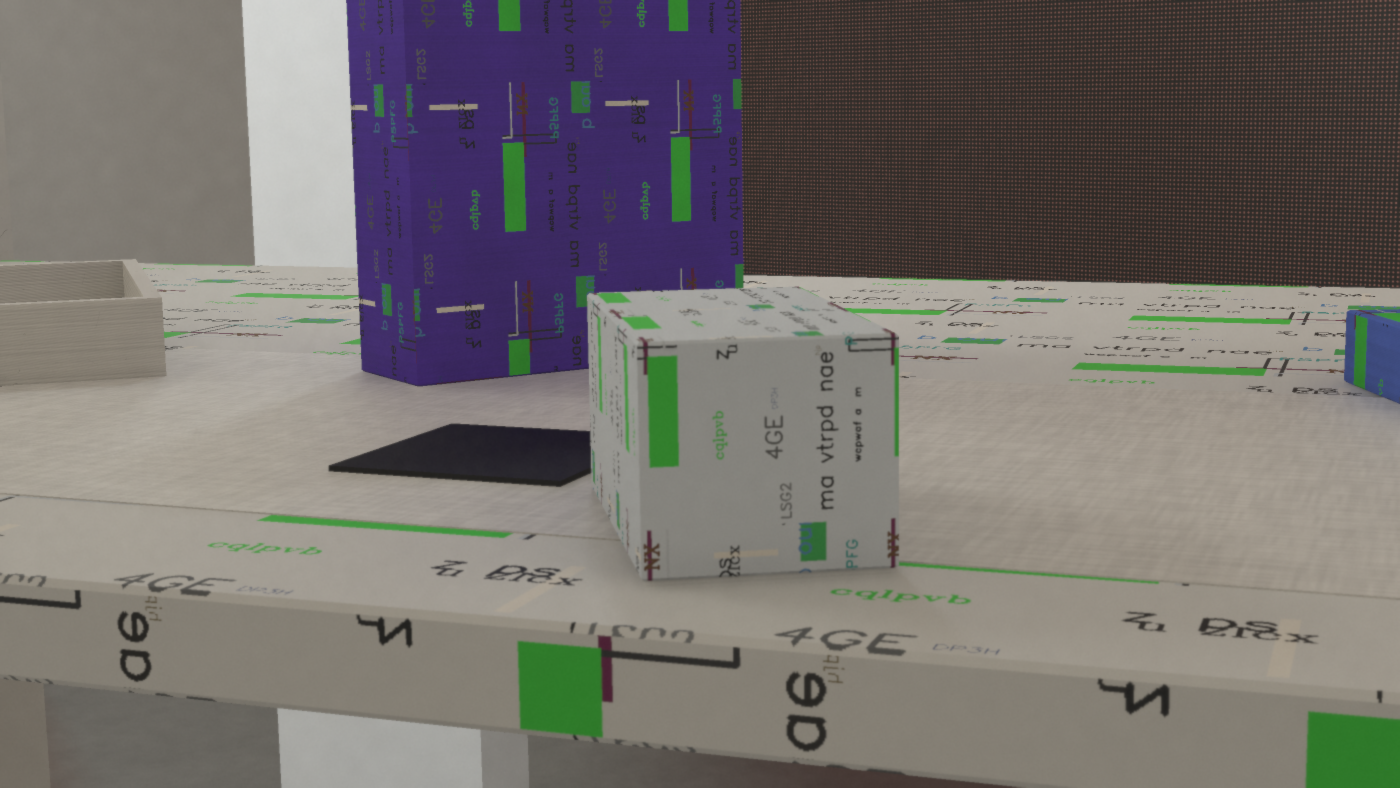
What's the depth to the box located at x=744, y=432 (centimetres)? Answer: 51.0
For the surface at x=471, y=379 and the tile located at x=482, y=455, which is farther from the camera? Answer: surface at x=471, y=379
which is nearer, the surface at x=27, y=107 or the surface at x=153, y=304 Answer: surface at x=153, y=304
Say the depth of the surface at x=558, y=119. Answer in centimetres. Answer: 86.9
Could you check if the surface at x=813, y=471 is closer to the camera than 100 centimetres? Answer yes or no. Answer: Yes.
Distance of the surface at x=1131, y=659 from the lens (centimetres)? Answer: 44.0
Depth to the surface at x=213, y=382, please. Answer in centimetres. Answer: 87.0
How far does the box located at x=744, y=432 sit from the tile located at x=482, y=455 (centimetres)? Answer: 19.0
